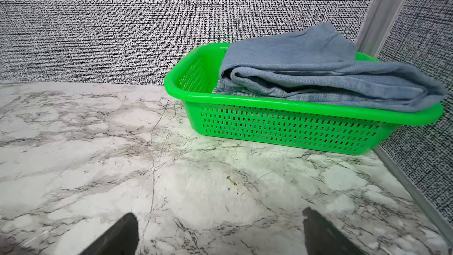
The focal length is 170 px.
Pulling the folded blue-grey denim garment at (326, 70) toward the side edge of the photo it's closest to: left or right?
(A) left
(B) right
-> (B)
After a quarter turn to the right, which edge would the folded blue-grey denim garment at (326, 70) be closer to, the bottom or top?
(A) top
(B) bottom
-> (B)
